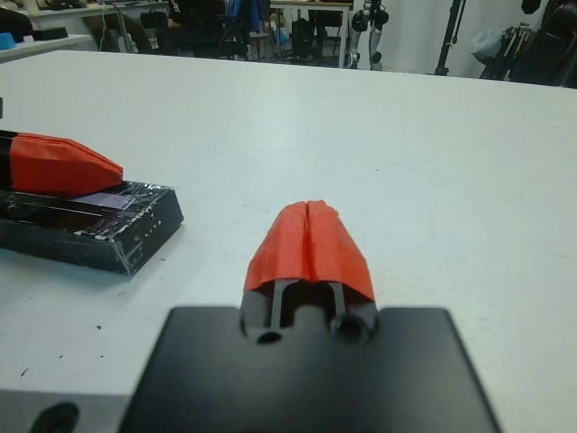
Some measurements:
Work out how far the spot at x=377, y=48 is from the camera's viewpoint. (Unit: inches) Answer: 91.8 inches
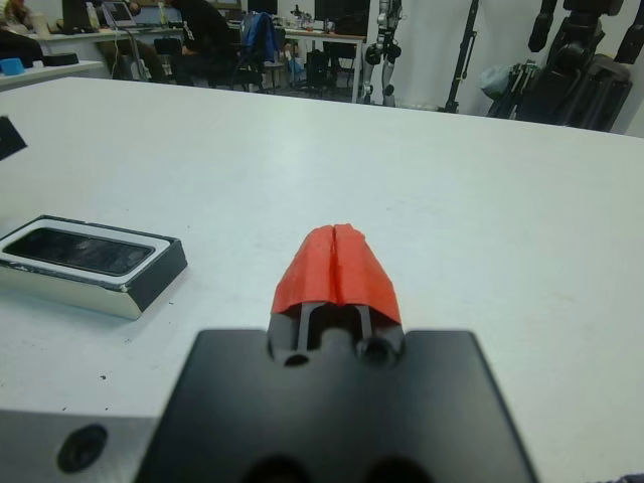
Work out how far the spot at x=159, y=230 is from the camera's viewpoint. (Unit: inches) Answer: 8.8 inches
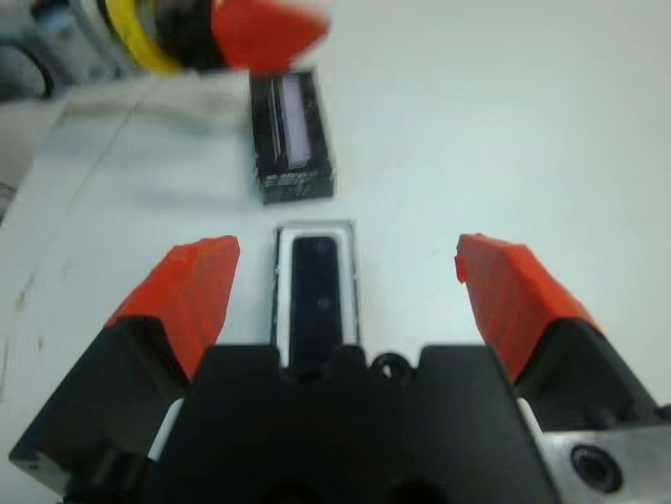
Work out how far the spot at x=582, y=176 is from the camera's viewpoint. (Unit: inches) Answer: 9.9 inches
